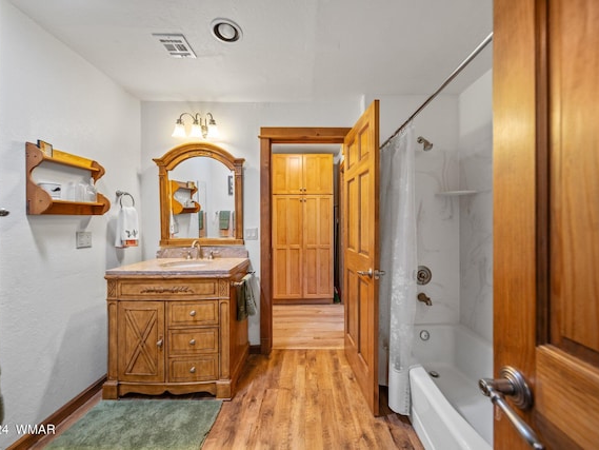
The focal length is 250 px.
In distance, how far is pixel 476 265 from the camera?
1866 millimetres

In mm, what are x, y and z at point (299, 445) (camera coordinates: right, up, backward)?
(4, -1248, -1413)

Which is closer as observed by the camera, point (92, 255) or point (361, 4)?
point (361, 4)

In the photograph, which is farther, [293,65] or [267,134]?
[267,134]

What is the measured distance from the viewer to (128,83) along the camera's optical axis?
2.15 m

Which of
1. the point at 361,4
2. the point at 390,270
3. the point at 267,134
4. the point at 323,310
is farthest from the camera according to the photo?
the point at 323,310

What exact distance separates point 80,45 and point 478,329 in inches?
135

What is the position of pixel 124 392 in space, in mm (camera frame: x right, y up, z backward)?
(-1225, -1178, -1791)

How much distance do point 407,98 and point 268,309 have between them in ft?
7.63

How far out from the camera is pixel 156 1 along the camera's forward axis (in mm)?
1348

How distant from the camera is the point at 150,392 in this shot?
1784mm

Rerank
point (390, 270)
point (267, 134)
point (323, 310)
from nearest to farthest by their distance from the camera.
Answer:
point (390, 270) < point (267, 134) < point (323, 310)

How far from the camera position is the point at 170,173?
246 cm

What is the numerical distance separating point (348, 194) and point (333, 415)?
1655mm

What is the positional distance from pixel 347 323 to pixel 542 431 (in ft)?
6.19

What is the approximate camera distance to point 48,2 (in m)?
1.37

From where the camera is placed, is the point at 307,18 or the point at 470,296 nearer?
the point at 307,18

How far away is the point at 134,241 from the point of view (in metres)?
2.13

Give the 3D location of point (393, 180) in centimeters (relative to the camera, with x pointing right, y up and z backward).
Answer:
(68, 32, -178)

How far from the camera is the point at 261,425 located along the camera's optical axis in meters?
1.56

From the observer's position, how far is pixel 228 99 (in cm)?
238

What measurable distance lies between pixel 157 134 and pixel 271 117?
111cm

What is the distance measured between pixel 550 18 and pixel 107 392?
8.91 feet
